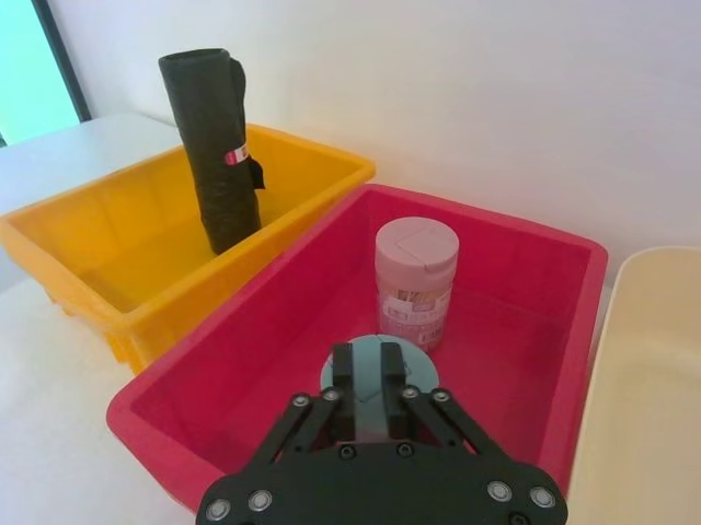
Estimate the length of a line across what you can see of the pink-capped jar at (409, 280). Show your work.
Real size ~ 4.6 cm
Edges: (375, 274), (451, 289)
Size in the image = sqrt((451 - 375)**2 + (289 - 274)**2) = 77 px
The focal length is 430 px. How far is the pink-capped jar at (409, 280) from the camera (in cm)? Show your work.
Depth = focal length * real size / size in the image = 430 * 4.6 / 77 = 25.7 cm
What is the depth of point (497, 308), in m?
0.318
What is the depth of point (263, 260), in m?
0.291
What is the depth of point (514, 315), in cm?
31.3
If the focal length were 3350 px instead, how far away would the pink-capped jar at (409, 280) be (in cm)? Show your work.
Depth = focal length * real size / size in the image = 3350 * 4.6 / 77 = 200.1 cm
